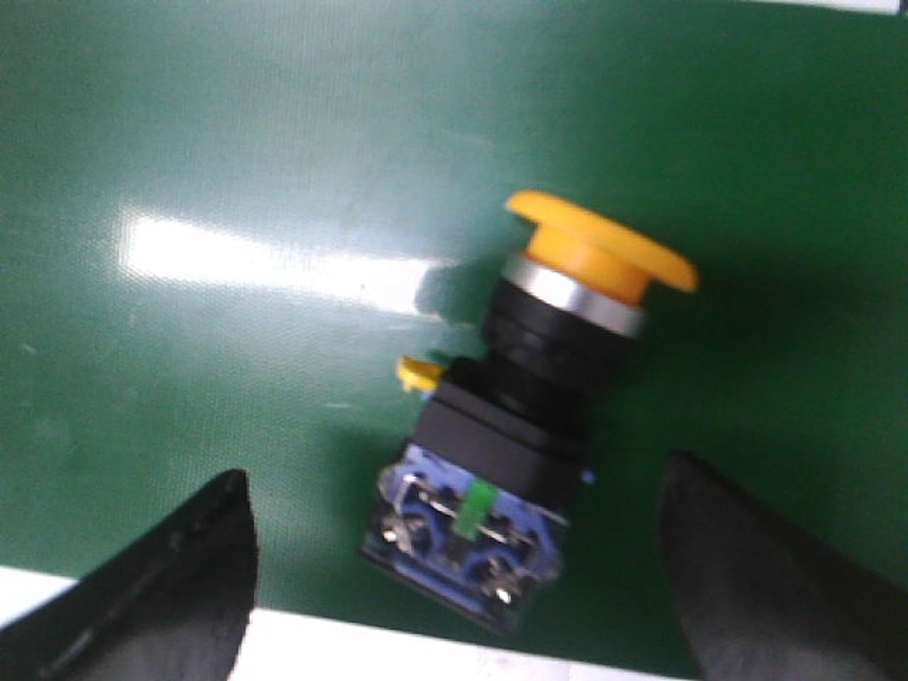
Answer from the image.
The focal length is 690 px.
Operator: sideways + vertical offset from gripper axis to the yellow-capped push button located at (575, 241)
(in cm)
Robot: 2.0 centimetres to the right, then 4.2 centimetres up
Operator: How much more forward travel do the fingers need to be level with the yellow-capped push button located at (575, 241), in cm?
Robot: 2.1 centimetres
